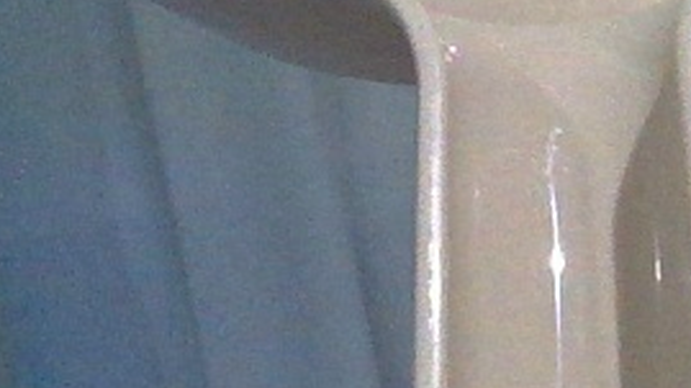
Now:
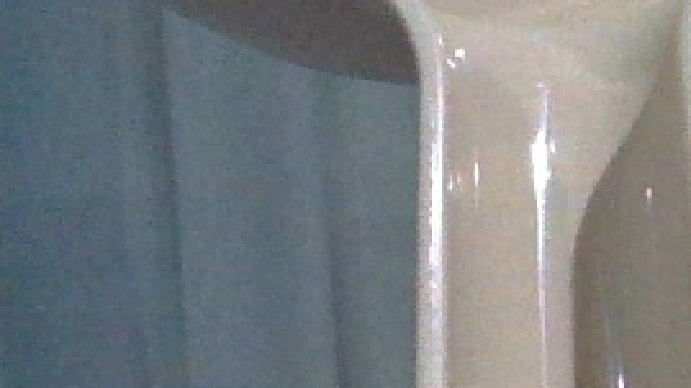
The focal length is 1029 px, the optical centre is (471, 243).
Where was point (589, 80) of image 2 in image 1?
moved
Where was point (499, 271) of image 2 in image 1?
moved
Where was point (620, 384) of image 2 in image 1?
moved
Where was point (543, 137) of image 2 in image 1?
moved
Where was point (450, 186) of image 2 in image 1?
moved
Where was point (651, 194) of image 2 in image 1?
moved
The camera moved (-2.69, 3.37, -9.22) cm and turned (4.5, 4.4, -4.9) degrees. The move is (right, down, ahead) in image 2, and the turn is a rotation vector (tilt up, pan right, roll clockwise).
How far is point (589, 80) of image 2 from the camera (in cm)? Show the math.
Same point in image 1: it moved, so can't triangulate
Depth: about 11.1 cm
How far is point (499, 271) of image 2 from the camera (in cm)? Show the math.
Same point in image 1: it moved, so can't triangulate
Depth: about 9.8 cm
